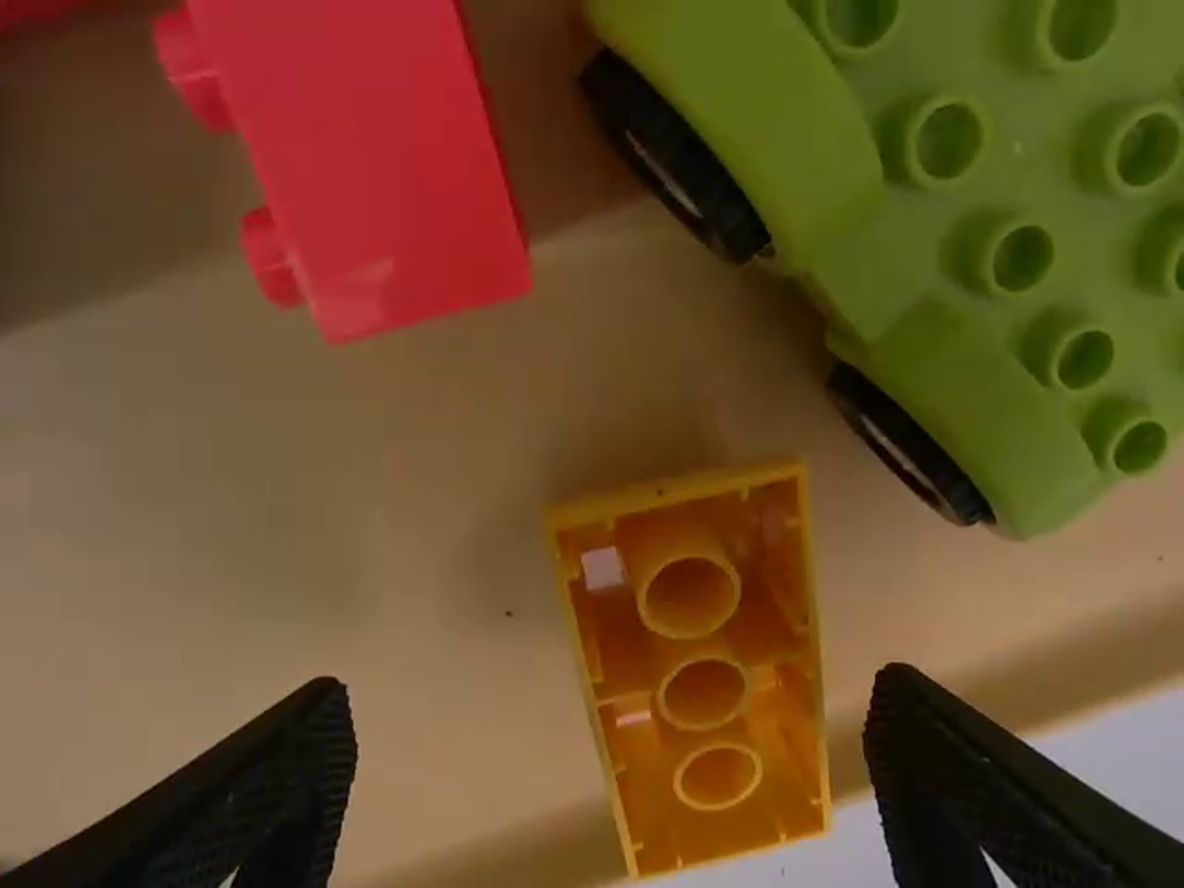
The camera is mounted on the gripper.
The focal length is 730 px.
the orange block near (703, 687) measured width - 3 centimetres
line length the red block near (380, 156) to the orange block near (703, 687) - 8 centimetres
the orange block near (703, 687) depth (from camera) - 10 centimetres
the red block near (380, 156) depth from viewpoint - 6 centimetres
